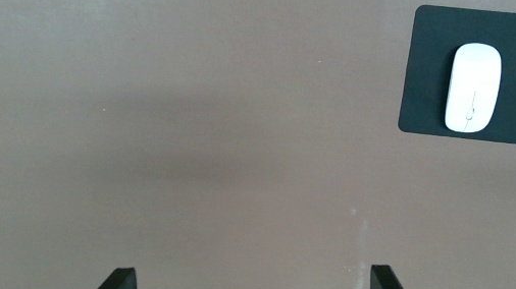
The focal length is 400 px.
**is the mouse at (473,89) on the gripper's right side
Return a boolean.**
True

